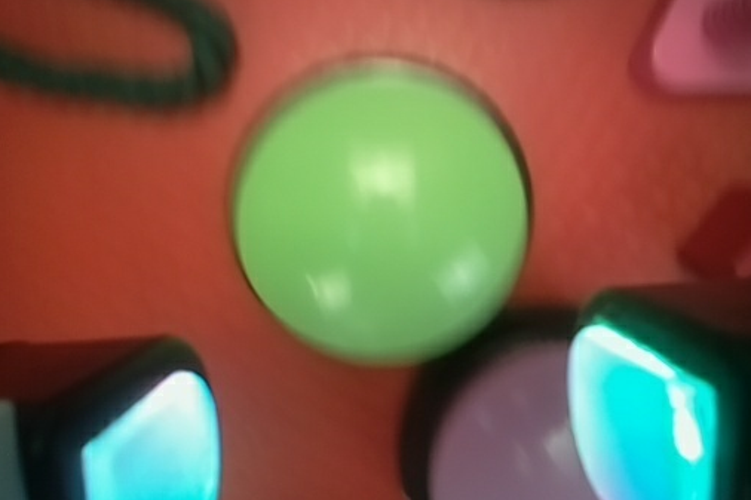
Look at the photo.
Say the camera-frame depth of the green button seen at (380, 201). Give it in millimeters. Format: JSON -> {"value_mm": 117}
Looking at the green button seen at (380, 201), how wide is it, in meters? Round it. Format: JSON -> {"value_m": 0.07}
